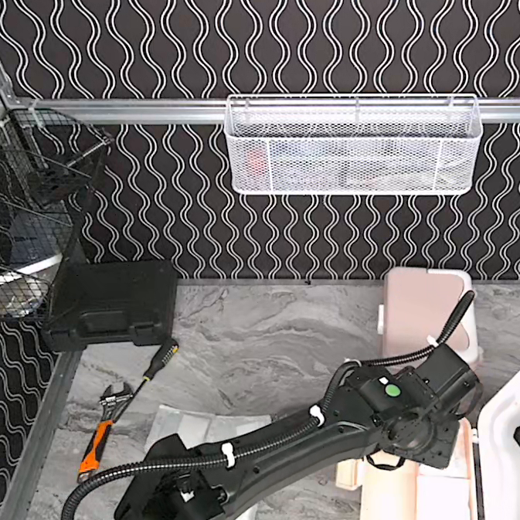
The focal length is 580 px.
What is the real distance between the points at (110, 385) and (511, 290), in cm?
82.7
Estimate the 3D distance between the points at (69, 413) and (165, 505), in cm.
60.8
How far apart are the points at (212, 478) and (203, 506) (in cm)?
2.8
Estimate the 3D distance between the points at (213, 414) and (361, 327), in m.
0.343
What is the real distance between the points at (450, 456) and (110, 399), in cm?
62.7
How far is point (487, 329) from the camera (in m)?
1.163
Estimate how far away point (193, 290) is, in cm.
121.9
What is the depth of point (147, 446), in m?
0.992
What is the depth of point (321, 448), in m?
0.533
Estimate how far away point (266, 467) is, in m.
0.502
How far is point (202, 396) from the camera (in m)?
1.063
